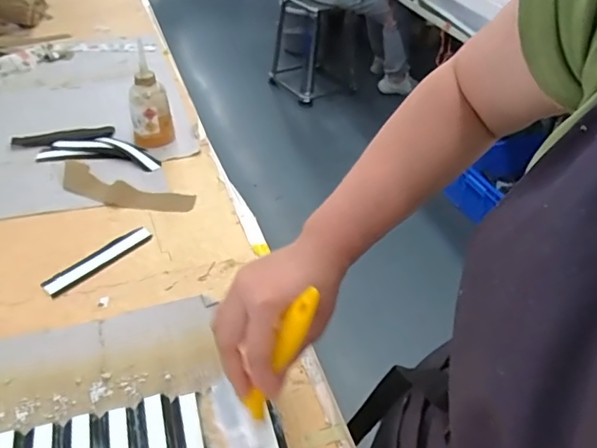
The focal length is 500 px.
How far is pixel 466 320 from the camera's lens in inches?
10.47

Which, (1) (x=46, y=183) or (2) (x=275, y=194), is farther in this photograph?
(2) (x=275, y=194)

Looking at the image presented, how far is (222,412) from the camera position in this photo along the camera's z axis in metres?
0.41

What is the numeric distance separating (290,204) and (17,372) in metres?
1.52

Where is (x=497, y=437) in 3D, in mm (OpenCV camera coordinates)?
(88, 94, 222)

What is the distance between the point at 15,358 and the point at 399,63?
7.411 feet

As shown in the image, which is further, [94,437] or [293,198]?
[293,198]

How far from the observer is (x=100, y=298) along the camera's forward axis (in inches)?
22.54

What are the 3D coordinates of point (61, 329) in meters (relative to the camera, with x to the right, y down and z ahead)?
(-0.250, 0.111, 0.531)

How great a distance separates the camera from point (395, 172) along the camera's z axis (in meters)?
0.40

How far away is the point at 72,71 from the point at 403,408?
96.8cm

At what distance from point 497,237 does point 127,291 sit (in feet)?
1.49

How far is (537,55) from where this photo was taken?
246 millimetres

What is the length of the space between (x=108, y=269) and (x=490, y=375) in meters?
0.49

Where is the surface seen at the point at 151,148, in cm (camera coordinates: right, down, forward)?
(-23.6, -12.1, 80.4)

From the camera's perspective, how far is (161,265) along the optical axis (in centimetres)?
61.5

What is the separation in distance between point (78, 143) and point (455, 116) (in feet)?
2.06

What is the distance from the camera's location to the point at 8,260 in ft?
1.98

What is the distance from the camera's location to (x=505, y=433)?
21.6 centimetres

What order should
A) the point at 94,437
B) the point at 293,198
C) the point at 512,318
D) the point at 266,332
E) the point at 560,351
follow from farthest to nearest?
1. the point at 293,198
2. the point at 94,437
3. the point at 266,332
4. the point at 512,318
5. the point at 560,351

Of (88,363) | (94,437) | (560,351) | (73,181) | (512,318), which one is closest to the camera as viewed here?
(560,351)

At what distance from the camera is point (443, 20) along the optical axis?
185.9cm

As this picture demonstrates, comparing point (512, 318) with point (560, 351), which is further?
point (512, 318)
